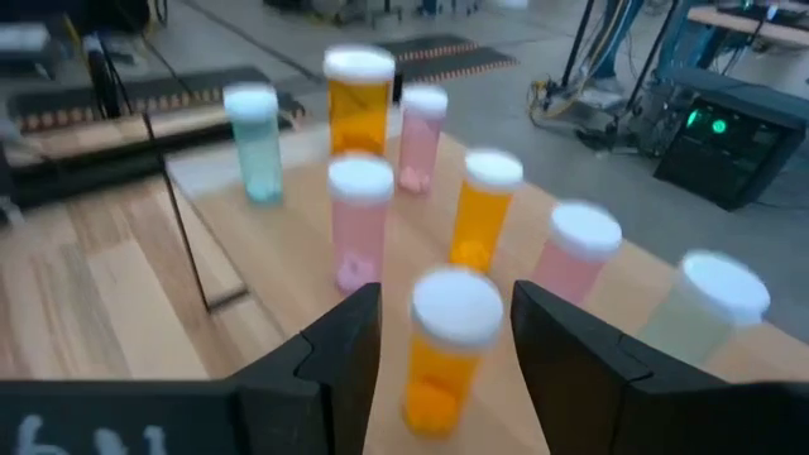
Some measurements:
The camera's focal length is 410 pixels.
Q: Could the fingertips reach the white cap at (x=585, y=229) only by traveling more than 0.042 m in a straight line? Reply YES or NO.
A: YES
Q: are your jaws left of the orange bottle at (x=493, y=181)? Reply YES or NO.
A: YES
